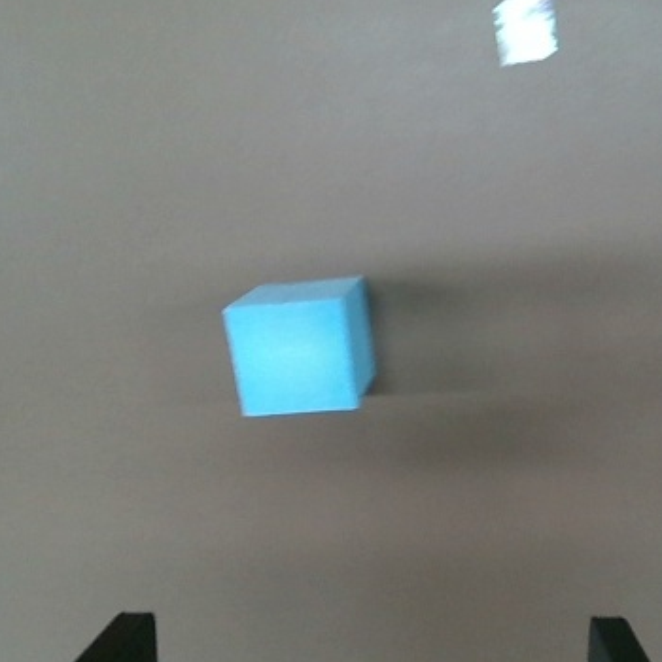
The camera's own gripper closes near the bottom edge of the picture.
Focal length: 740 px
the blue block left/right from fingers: Left: 0.053 m.
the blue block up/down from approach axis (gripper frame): Up: 0.050 m.
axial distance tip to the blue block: 0.216 m.
